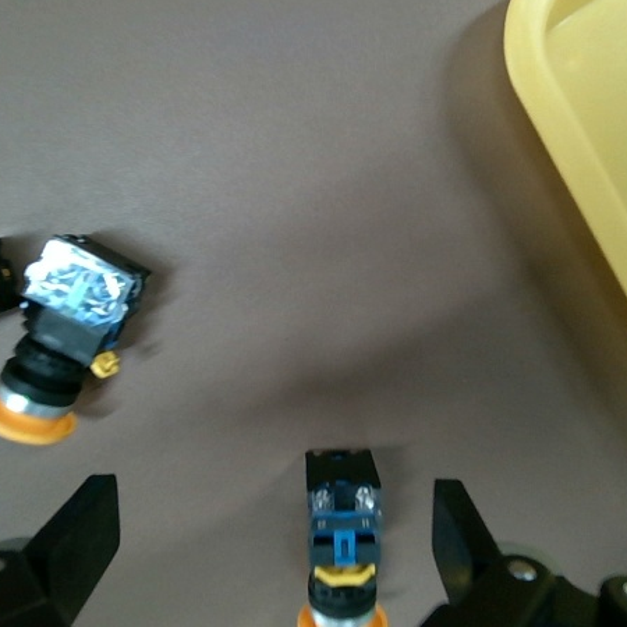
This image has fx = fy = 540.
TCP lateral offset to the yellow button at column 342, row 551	2.1 cm to the right.
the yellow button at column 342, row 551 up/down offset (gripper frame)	4.6 cm down.
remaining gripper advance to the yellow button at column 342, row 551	4.1 cm.
